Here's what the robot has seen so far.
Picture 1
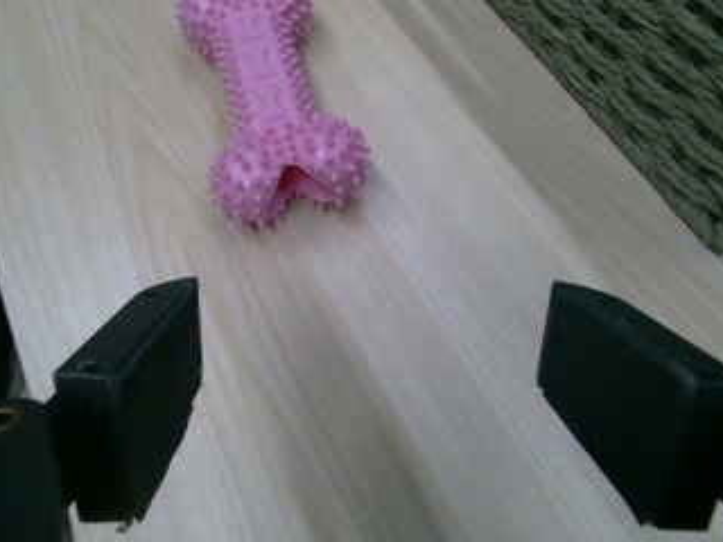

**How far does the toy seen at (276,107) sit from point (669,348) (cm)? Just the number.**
14

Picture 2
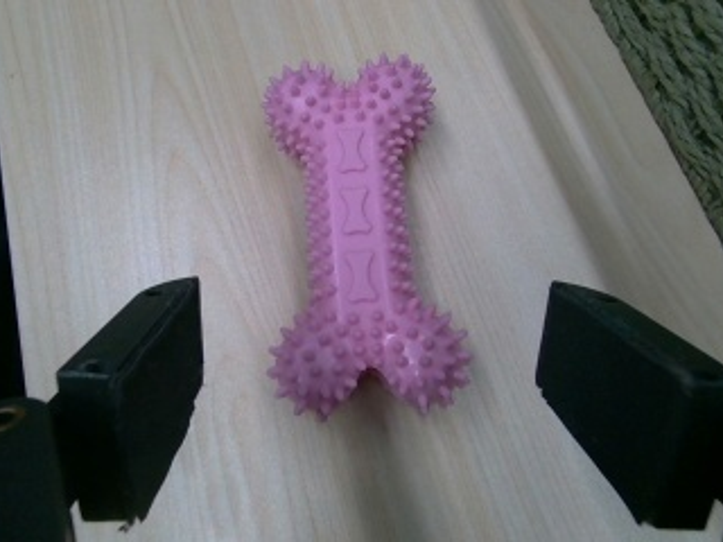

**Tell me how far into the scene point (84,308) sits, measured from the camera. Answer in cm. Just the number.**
17

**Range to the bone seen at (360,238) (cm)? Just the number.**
15

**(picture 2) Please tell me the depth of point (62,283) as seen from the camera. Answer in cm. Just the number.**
17

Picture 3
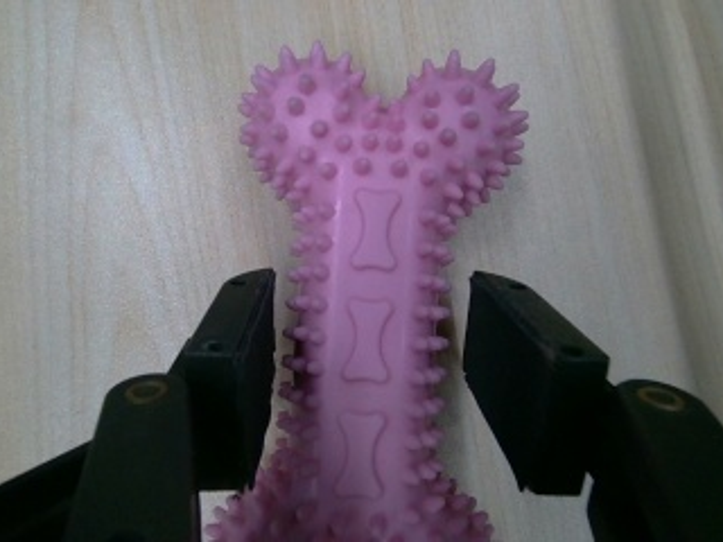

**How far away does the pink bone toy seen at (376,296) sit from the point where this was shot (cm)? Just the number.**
8

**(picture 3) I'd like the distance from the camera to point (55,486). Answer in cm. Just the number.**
6

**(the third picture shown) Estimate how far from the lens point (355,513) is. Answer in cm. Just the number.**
7

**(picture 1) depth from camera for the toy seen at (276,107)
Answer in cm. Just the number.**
18

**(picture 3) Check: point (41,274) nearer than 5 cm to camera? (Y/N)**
N

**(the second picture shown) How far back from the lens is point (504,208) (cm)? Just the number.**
18

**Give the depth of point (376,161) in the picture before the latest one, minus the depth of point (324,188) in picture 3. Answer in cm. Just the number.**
8

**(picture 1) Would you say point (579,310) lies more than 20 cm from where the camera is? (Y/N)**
N

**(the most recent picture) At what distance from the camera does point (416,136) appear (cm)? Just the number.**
8

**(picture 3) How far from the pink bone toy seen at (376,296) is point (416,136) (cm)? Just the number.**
3

